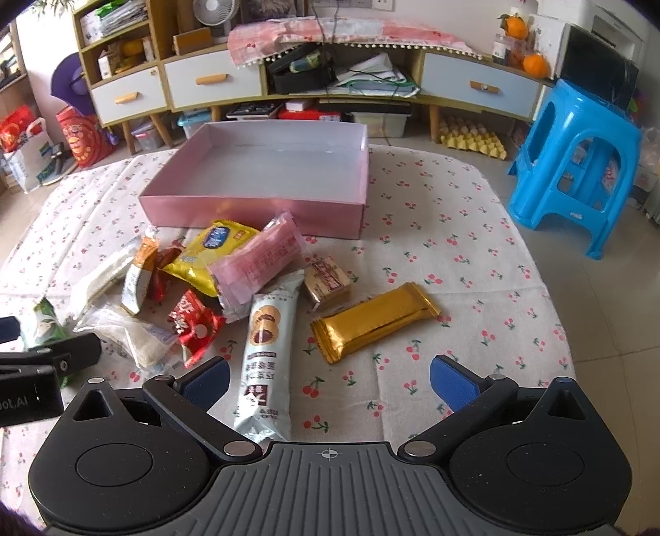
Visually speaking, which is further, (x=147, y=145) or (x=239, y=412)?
(x=147, y=145)

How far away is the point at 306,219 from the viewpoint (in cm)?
29.5

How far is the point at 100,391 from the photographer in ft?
0.221

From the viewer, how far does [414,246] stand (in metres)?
0.308

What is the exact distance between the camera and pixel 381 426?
20.2cm

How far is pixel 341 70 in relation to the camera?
0.896 meters

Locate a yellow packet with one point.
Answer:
(215, 252)

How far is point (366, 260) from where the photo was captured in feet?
0.971

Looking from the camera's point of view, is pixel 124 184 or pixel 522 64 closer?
pixel 124 184

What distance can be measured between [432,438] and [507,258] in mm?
299

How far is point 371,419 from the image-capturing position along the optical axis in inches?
8.05

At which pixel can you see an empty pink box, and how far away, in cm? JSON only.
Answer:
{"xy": [264, 210], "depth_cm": 29.0}

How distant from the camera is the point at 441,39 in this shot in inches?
29.16

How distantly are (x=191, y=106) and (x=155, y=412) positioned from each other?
1209 millimetres

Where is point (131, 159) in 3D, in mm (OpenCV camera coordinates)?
(-358, -223, 434)

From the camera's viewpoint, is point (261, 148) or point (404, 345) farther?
point (261, 148)

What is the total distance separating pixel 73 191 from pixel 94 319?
34.2 cm

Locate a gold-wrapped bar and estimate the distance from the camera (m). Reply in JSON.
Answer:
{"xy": [371, 322], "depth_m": 0.241}

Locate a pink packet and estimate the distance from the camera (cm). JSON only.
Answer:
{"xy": [260, 264], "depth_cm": 24.1}

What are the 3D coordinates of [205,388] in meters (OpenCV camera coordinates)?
(-0.045, 0.038, 0.100)

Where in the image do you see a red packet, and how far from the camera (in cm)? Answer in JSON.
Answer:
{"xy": [194, 326], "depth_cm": 21.8}

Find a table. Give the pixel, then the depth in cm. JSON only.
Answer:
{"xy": [474, 231], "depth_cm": 32.5}

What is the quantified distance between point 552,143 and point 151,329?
959 millimetres
